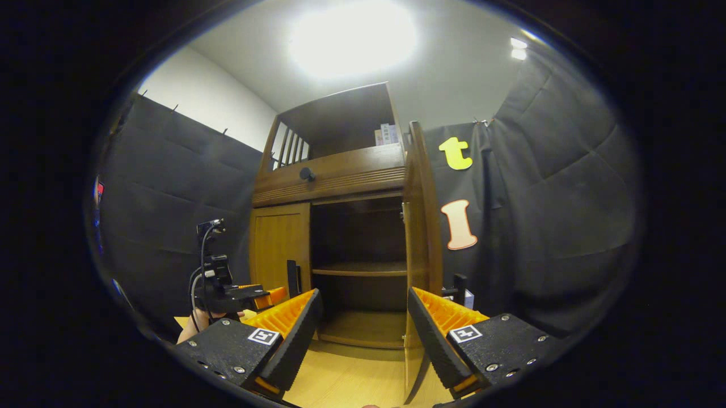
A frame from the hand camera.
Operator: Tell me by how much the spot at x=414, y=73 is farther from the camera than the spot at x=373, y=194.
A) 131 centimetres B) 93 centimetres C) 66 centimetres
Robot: B
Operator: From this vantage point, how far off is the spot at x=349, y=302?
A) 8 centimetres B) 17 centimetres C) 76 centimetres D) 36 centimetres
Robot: C
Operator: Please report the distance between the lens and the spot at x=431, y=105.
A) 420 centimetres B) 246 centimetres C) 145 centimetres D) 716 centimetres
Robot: C
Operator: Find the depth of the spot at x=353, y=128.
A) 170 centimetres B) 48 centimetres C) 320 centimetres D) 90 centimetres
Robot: D
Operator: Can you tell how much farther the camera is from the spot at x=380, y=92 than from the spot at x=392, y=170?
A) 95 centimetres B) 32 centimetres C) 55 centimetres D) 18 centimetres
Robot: D
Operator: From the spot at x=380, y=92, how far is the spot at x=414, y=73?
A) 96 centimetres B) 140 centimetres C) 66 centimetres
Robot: B
